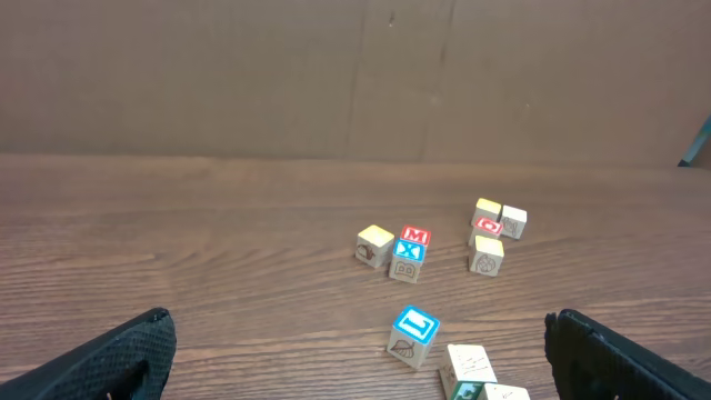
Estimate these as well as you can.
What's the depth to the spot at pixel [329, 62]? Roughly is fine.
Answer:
56 centimeters
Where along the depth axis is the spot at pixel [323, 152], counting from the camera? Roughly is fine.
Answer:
63 centimeters
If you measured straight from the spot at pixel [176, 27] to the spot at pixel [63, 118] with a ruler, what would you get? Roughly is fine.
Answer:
22 centimeters
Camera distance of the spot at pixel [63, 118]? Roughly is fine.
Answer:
52 centimeters
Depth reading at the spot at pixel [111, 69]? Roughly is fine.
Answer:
50 centimeters
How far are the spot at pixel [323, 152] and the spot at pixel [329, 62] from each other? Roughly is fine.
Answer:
15 centimeters
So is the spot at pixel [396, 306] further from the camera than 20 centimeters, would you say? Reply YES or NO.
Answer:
YES
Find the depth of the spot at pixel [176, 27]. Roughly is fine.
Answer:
49 centimeters
